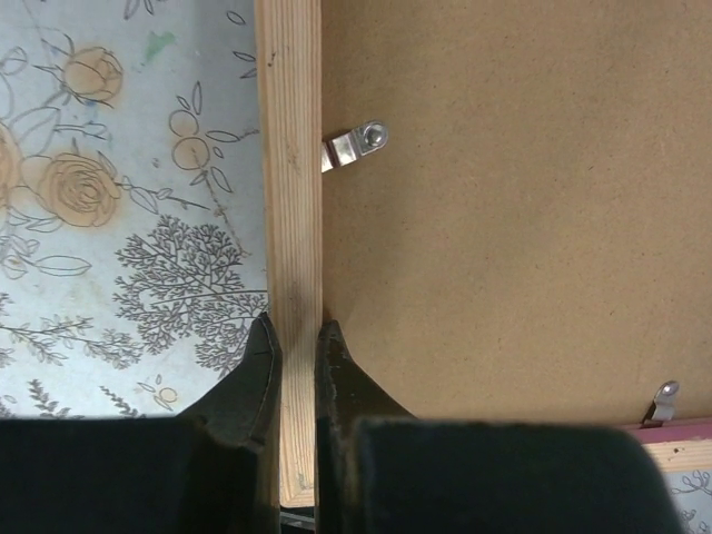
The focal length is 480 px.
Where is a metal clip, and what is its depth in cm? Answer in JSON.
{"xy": [660, 414], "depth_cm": 20.5}
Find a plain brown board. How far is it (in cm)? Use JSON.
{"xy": [549, 225], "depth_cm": 17.3}
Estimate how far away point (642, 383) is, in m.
0.20
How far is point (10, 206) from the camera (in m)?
0.17
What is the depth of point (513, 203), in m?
0.17
